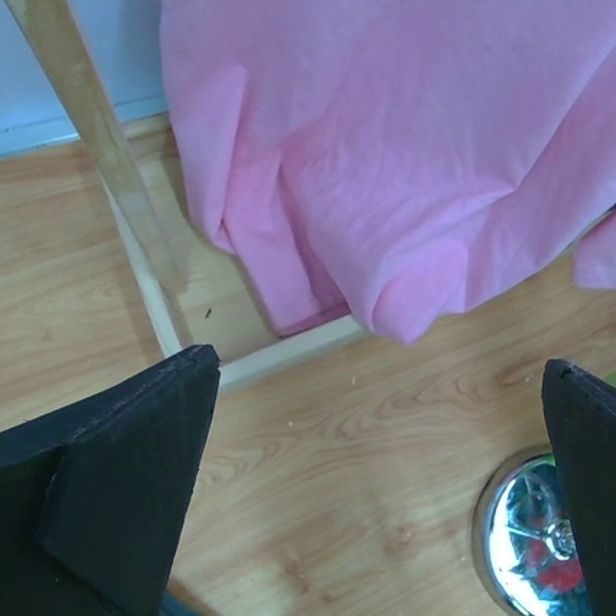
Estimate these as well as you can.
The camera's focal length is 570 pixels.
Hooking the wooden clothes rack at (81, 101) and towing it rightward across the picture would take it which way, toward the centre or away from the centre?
toward the centre
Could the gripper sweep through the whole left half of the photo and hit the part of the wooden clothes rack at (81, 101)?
yes
